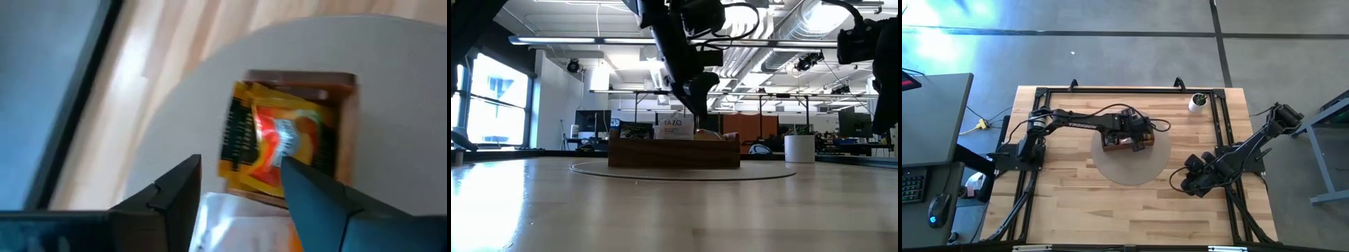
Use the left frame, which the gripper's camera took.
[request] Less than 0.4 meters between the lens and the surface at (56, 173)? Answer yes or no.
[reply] Yes.
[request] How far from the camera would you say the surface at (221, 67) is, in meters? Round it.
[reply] About 0.24 meters.
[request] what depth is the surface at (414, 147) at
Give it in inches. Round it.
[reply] About 7 inches.
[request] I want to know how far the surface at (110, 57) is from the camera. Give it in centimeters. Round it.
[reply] About 30 centimeters.
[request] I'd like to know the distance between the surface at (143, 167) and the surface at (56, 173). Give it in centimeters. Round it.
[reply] About 13 centimeters.
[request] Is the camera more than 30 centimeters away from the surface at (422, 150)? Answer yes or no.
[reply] No.
